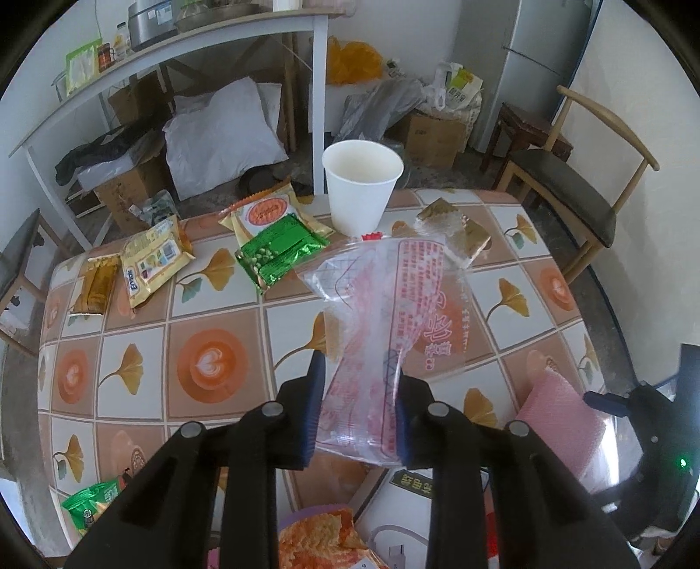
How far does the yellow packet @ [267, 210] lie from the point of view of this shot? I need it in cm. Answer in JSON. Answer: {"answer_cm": 26.0}
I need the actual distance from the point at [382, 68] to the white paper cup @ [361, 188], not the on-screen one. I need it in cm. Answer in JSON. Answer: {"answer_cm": 144.3}
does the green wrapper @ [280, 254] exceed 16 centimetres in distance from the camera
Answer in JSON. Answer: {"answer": true}
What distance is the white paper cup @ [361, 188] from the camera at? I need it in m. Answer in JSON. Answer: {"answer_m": 0.216}
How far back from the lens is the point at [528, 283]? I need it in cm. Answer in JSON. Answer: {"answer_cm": 26.5}
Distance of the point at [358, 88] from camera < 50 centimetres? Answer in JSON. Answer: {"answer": false}
